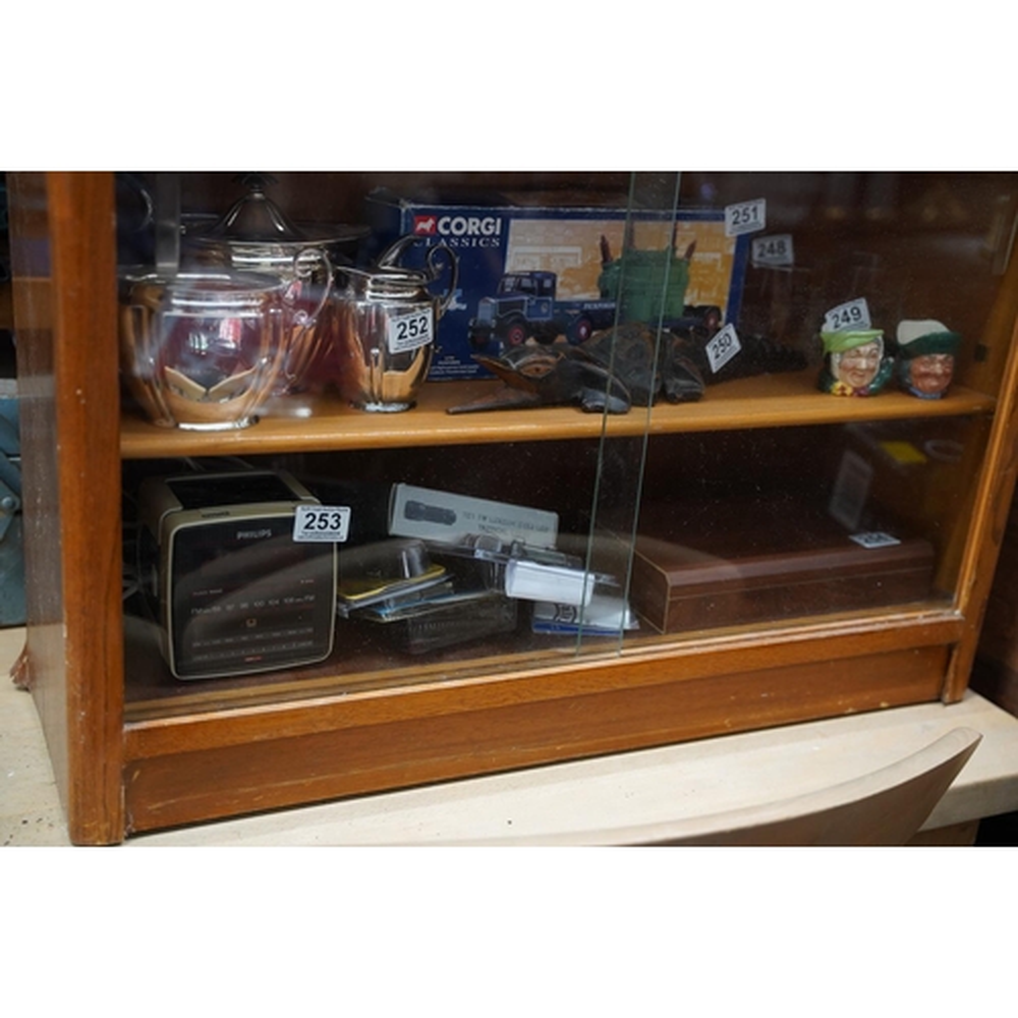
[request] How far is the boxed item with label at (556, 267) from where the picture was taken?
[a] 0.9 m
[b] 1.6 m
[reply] [b] 1.6 m
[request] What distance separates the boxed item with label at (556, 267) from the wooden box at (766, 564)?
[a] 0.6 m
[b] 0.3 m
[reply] [b] 0.3 m
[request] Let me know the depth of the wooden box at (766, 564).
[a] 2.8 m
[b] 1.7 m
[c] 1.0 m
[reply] [b] 1.7 m
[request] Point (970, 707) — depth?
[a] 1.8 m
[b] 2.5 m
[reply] [a] 1.8 m
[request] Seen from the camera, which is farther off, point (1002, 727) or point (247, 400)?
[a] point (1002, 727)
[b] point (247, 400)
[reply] [a] point (1002, 727)
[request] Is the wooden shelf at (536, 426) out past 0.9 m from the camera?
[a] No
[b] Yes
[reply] [b] Yes
